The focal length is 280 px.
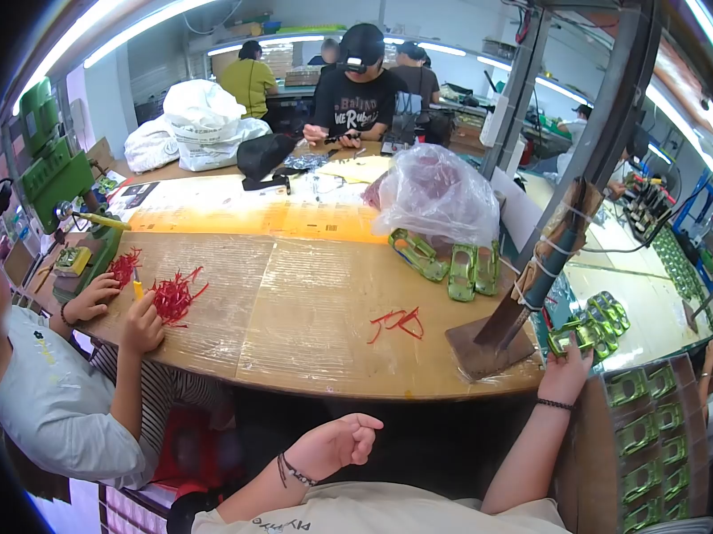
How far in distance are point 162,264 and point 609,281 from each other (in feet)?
3.852

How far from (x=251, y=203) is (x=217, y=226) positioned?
0.110 meters

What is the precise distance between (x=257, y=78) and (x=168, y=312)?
1933 millimetres

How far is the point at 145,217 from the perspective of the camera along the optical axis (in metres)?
0.634

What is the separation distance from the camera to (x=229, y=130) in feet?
2.310

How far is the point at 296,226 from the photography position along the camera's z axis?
603 millimetres

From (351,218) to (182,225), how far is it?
0.442m

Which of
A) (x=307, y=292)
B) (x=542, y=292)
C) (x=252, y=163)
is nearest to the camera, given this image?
(x=542, y=292)

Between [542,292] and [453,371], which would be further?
[453,371]

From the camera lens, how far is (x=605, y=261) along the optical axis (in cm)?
59.5

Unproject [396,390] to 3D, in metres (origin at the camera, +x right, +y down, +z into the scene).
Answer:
(0.056, 0.182, 0.374)

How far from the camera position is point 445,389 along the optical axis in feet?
1.210

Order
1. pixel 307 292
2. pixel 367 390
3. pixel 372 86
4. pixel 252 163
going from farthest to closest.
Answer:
pixel 372 86 → pixel 252 163 → pixel 307 292 → pixel 367 390

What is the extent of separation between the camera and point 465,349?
1.344ft

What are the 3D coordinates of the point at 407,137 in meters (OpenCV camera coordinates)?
(0.136, -0.370, 0.707)

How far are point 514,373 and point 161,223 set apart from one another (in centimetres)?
89.2

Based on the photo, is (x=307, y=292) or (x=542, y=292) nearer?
(x=542, y=292)

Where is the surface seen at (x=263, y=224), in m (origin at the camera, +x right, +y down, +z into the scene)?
(-0.219, -0.100, 0.609)

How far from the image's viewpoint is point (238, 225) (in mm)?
604

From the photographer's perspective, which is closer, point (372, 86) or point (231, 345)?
point (231, 345)

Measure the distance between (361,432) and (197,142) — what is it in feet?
2.851

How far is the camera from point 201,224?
0.605 m

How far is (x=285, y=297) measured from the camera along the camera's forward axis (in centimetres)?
47.7
